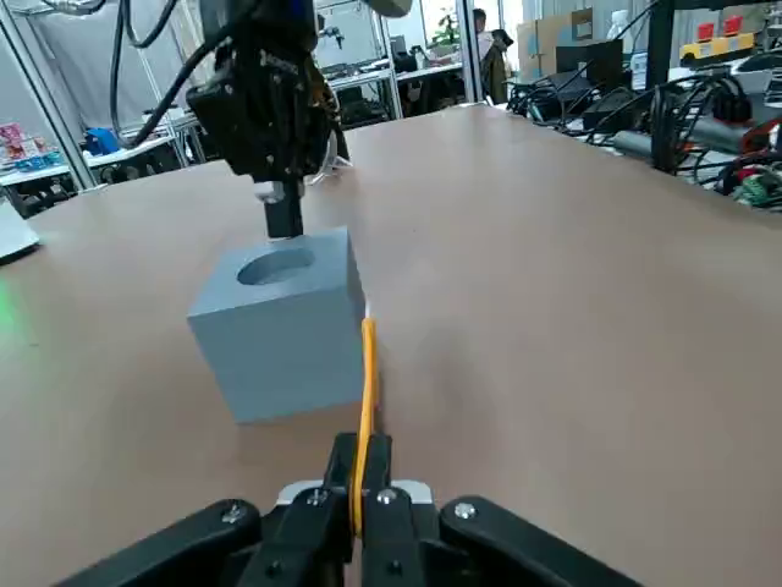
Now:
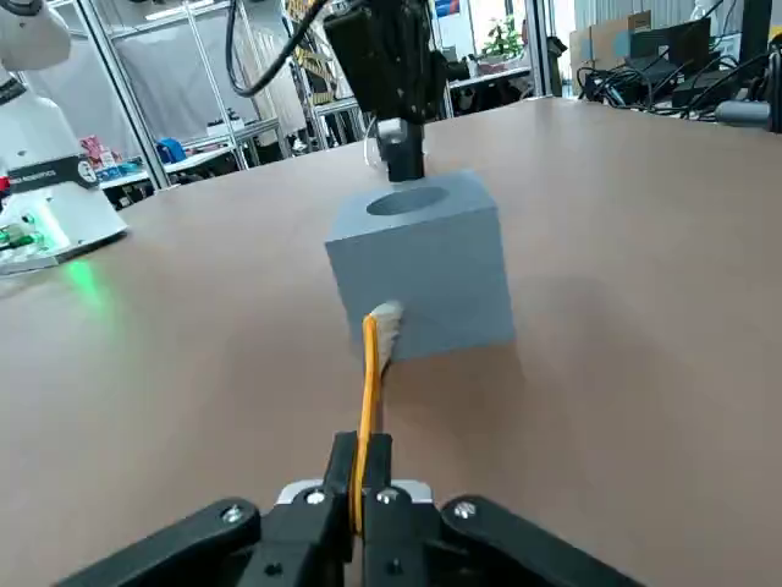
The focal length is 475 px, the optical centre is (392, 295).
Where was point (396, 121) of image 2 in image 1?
[269, 184]
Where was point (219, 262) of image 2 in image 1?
[128, 289]
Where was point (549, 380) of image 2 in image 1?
[396, 443]
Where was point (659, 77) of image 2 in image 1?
[575, 95]
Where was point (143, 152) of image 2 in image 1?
[63, 147]
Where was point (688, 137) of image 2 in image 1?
[586, 165]
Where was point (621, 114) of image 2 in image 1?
[538, 132]
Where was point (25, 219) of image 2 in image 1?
out of view
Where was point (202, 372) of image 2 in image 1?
[86, 425]
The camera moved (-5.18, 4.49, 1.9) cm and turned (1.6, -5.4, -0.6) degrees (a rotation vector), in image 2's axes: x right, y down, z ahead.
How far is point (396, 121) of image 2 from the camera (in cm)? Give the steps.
In image 1: (269, 184)
Lens distortion: small
With the camera's turn undone = (269, 184) rotated by (-1.6, 5.4, 0.6) degrees = (317, 199)
Disparity in x = 317 - 396 = -79 px
Pixels from centre = 317 - 392 = -75 px
Depth = (focal length * move right - pixels from centre * move ahead) / disparity = (475 * (-5.18) - (-75) * 1.9) / (-79) = (-2460.5 - (-142.5)) / (-79) = -2318 / (-79) = 29.3 cm
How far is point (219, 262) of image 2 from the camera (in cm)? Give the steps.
In image 1: (128, 289)
Lens distortion: small
With the camera's turn undone = (128, 289) rotated by (-1.6, 5.4, 0.6) degrees = (184, 300)
Disparity in y = 300 - 262 = 38 px
Pixels from centre = 300 - 295 = 5 px
Depth = (focal length * move down - pixels from centre * move ahead) / disparity = (475 * 4.49 - 5 * 1.9) / 38 = (2132.75 - 9.5) / 38 = 2123.25 / 38 = 55.9 cm
